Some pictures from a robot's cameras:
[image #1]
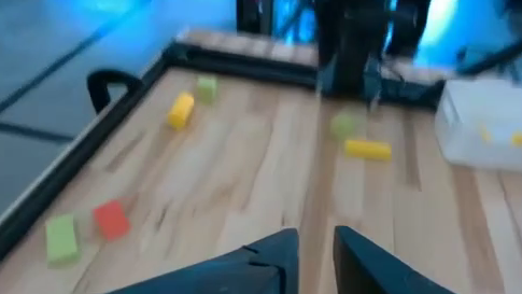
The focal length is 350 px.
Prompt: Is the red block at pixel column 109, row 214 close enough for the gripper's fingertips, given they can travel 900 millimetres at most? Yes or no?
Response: Yes

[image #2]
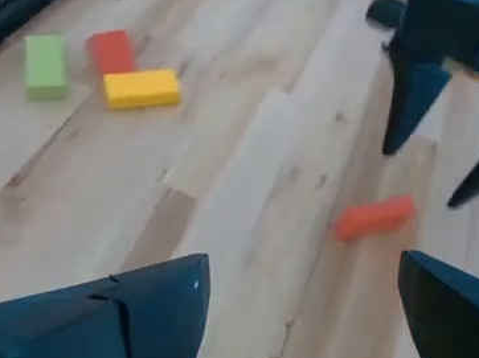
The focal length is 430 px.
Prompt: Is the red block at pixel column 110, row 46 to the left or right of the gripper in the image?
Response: Left

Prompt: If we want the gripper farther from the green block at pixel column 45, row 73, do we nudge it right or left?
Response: Right

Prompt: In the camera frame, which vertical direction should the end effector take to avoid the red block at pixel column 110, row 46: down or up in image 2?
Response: Down

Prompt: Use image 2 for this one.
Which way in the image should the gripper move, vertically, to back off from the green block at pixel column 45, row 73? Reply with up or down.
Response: Down

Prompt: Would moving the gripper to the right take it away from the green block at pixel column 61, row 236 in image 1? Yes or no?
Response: Yes

